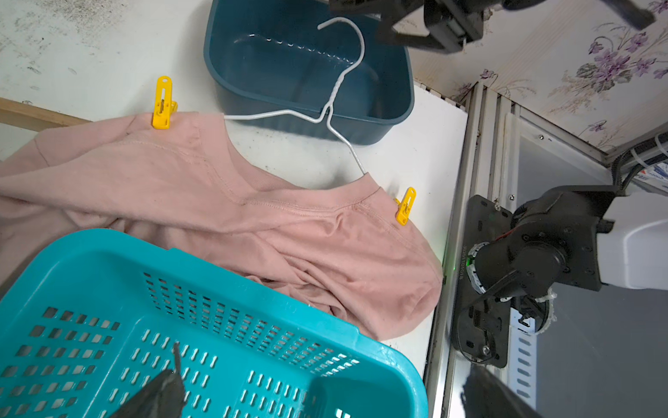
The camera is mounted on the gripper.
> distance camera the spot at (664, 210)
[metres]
Estimated at 0.215 metres.
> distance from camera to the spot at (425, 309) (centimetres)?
Close to 32.2 centimetres.
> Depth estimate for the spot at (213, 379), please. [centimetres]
Estimated at 25.1 centimetres.
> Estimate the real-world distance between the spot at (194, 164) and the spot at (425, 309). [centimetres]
They're about 27.2 centimetres apart.
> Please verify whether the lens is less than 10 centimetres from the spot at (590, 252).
No.
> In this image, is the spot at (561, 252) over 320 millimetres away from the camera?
No.
